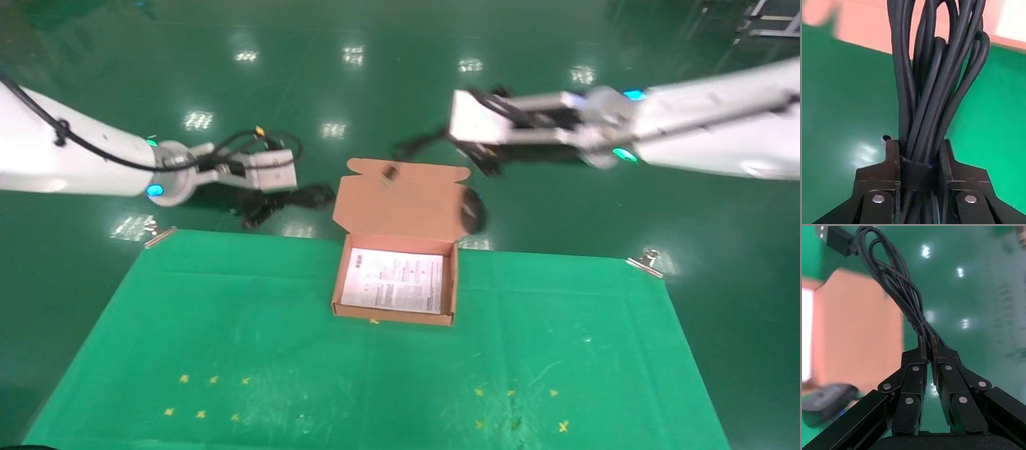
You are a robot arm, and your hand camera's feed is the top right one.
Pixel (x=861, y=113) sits 425 millimetres from the camera.
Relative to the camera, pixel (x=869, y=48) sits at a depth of 416 millimetres.
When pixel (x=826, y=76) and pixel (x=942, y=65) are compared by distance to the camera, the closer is pixel (x=942, y=65).
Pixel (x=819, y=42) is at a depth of 451 millimetres.
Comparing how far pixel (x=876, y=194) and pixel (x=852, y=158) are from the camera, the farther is pixel (x=852, y=158).
